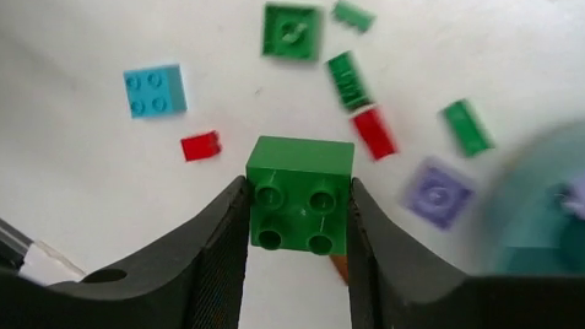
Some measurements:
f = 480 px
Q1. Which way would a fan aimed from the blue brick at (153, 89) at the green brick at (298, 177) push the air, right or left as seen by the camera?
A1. right

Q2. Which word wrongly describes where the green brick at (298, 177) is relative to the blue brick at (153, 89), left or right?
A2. left

